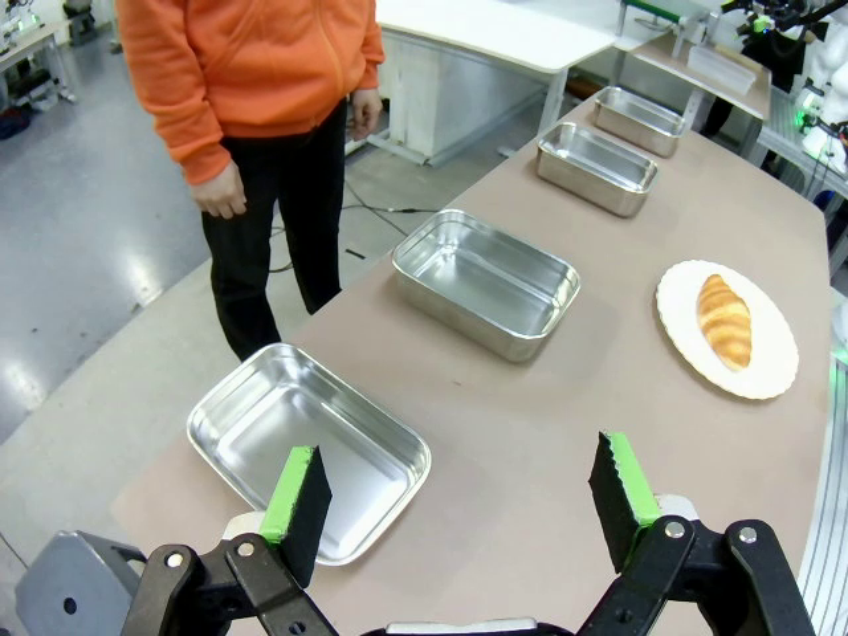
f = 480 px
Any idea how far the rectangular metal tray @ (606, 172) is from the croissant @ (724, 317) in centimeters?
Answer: Approximately 33.4cm
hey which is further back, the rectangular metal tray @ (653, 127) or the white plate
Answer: The rectangular metal tray
